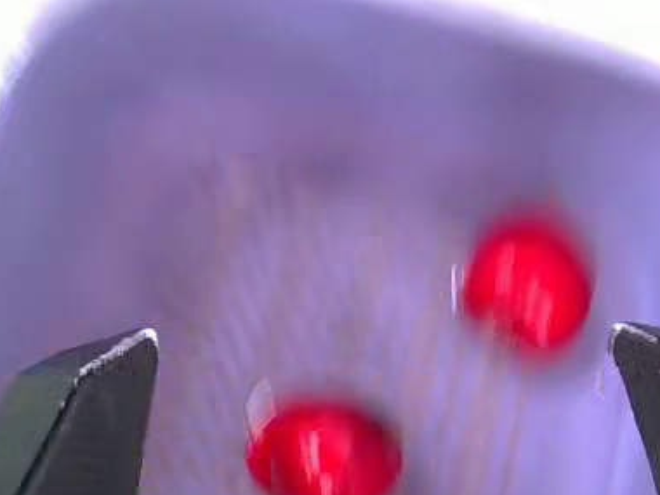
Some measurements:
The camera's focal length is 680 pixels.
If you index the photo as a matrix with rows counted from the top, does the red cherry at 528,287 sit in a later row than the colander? Yes
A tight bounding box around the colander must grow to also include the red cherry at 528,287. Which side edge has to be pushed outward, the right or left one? Right
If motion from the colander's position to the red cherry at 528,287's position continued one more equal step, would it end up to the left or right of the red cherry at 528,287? Right
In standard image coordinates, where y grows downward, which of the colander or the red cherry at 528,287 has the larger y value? The red cherry
